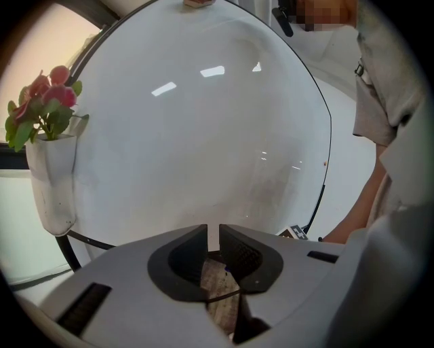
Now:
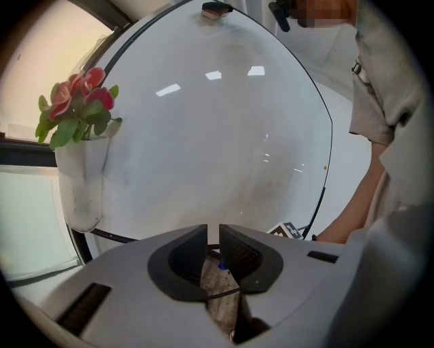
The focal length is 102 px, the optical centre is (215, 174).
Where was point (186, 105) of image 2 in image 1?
[158, 94]
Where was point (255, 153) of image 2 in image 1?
[245, 146]
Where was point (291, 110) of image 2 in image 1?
[287, 99]
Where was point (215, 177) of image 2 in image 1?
[194, 176]
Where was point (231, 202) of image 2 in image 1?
[217, 205]
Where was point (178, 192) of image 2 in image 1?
[151, 194]
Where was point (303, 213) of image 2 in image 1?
[303, 212]
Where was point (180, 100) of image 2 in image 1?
[150, 90]
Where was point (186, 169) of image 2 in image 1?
[158, 167]
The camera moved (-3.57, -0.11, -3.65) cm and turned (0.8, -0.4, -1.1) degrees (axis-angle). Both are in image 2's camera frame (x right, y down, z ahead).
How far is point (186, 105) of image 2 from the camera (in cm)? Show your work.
Same point in image 1: (158, 94)
Lens distortion: too large to triangulate
Depth ≈ 16.8 cm
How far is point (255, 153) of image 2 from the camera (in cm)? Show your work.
Same point in image 1: (245, 146)
Lens distortion: small
With the camera's turn undone = (245, 146) rotated by (-0.8, 0.4, 1.1) degrees = (246, 148)
Parallax in x = 246 - 255 = -9 px, too small to triangulate
Depth ≈ 24.6 cm
